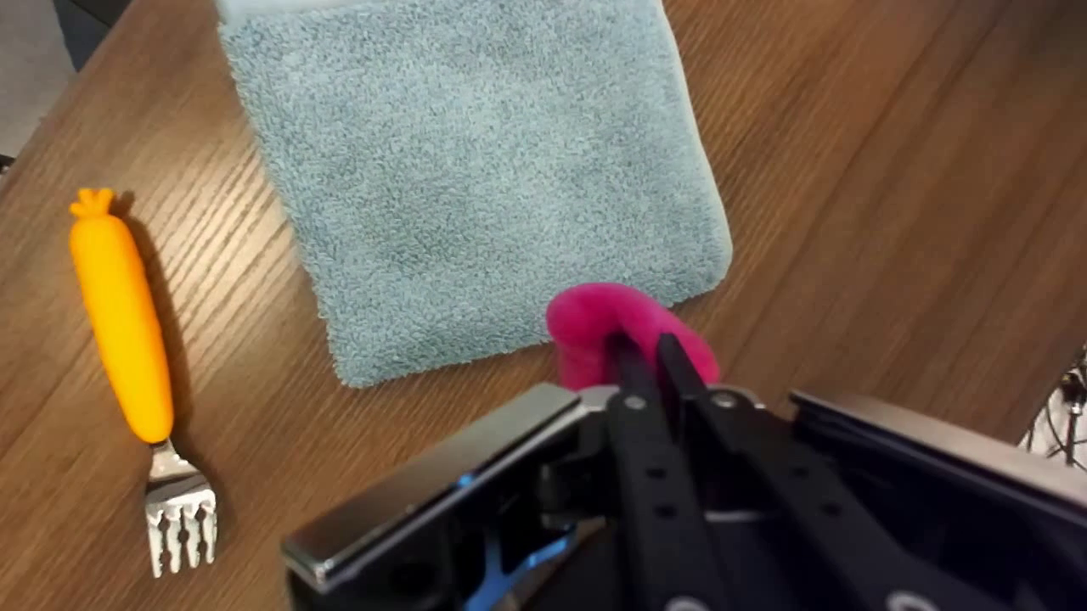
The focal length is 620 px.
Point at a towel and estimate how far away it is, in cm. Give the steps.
Location: (484, 186)
Opposite edges: (281, 200), (685, 82)
Apparent size = sqrt((685 - 281)**2 + (200 - 82)**2) = 421 px
Real size ~ 16.6 cm
Depth = focal length * real size / apparent size = 620 * 16.6 / 421 = 24.4 cm
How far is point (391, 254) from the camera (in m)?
0.242
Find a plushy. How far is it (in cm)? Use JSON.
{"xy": [590, 318], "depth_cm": 18.3}
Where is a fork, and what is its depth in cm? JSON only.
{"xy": [119, 322], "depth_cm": 23.7}
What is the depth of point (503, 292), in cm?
24.6
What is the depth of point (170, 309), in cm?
25.0
